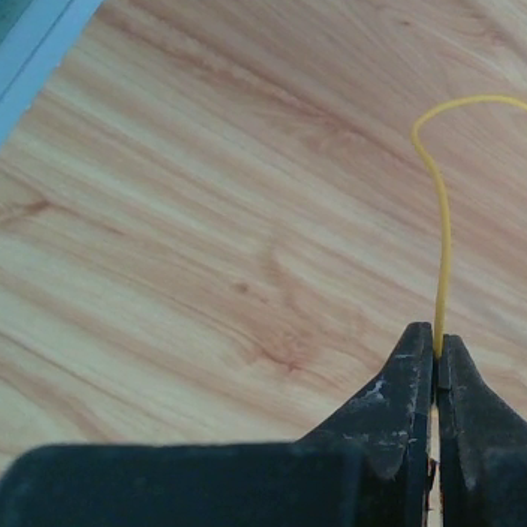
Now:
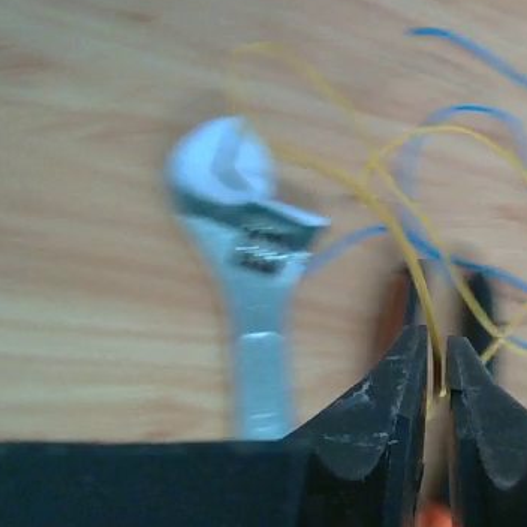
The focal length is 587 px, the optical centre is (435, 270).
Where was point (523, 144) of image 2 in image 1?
out of view
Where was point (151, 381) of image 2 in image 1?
[508, 354]
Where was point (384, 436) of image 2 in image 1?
on the gripper
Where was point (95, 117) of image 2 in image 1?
out of view
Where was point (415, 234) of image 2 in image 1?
out of view
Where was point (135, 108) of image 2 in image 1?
out of view
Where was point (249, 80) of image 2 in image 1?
out of view
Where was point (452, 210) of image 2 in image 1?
out of view
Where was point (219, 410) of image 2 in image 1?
out of view
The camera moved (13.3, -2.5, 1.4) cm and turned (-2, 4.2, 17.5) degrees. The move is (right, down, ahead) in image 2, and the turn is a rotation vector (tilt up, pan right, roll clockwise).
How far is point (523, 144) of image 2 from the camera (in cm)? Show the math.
In image 1: out of view, so can't triangulate
Depth by eye: about 31.3 cm
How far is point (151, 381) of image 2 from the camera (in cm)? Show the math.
In image 1: (508, 354)
Lens distortion: small
Corrected for the turn = (508, 354) rotated by (2, -4.2, -17.5) degrees = (484, 314)
Disparity in x = 484 - 151 = 333 px
Pixels from centre = 484 - 435 = 49 px
Depth = (focal length * move right - pixels from centre * move ahead) / disparity = (587 * 13.3 - 49 * 1.4) / 333 = (7807.1 - 68.6) / 333 = 7738.5 / 333 = 23.2 cm
